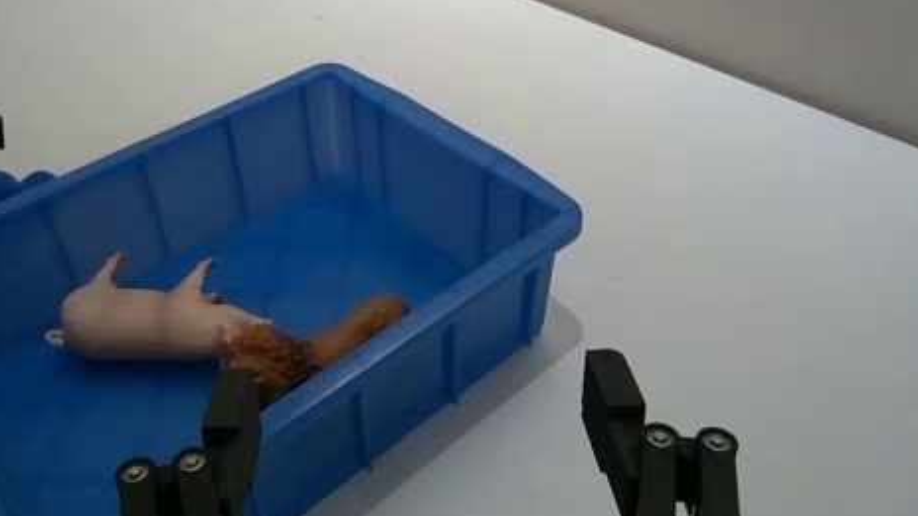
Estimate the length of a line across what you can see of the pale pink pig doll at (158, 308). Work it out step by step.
Actual size ≈ 8.4 cm
Edge pixels: (64, 302), (254, 315)
Apparent size = √((254 - 64)² + (315 - 302)²) = 190 px
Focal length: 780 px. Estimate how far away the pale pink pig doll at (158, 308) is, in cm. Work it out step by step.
Distance = focal length · actual size / apparent size = 780 · 8.4 / 190 = 34.5 cm
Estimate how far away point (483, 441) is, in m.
0.319
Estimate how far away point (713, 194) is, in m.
0.435
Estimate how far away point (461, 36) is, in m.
0.586
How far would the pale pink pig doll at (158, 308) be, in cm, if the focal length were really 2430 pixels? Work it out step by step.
Distance = focal length · actual size / apparent size = 2430 · 8.4 / 190 = 107.4 cm
